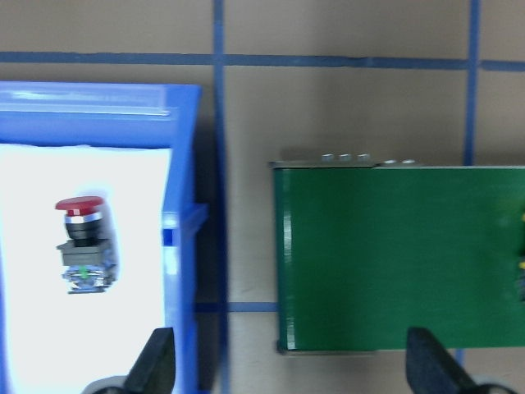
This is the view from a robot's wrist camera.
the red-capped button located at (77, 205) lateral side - Left.
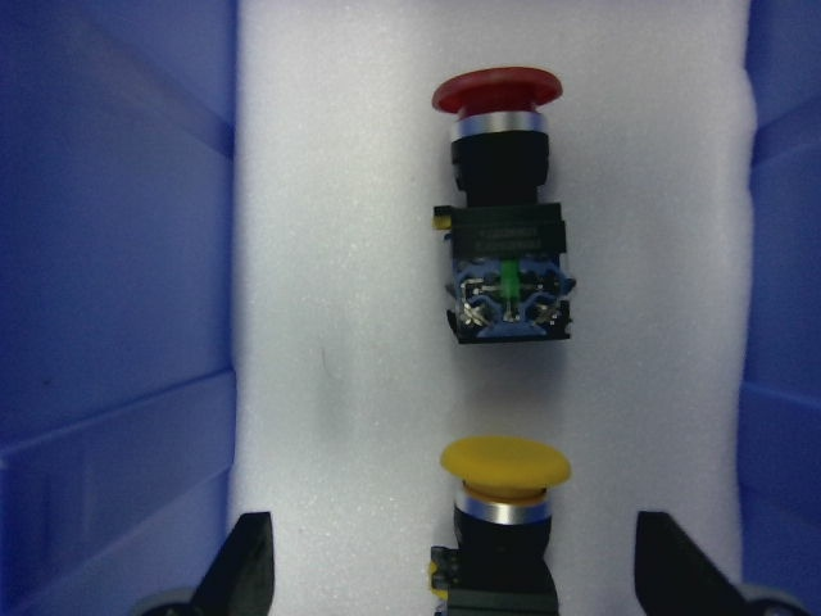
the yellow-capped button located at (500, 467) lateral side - Right.
